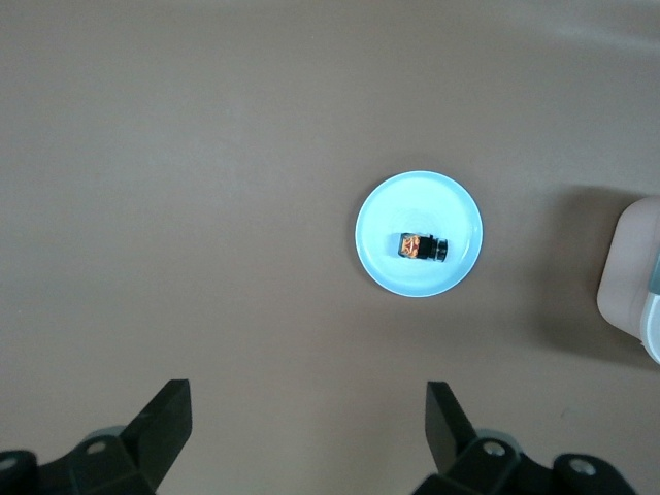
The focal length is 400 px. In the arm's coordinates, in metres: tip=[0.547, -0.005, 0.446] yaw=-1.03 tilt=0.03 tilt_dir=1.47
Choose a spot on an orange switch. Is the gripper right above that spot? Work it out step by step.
Orange switch: at (419, 246)
Where the gripper would land: (335, 272)
Gap right in the picture: about 0.123 m
Gap up in the picture: about 0.038 m
Picture right, in the arm's axes = (cos(yaw), sin(yaw)) = (cos(-1.03), sin(-1.03)) = (0.515, -0.857)
Picture up, in the arm's axes = (-sin(yaw), cos(yaw)) = (0.857, 0.515)
Move = gap right * picture right + gap up * picture up = 0.123 * (0.515, -0.857) + 0.038 * (0.857, 0.515) = (0.096, -0.086) m
New position = tip + move = (0.547, -0.005) + (0.096, -0.086) = (0.643, -0.091) m
Length of the move = sqrt(0.096^2 + (-0.086)^2) = 0.129 m
Lined up (within 0.02 m)? 0.129 >= 0.02, so no
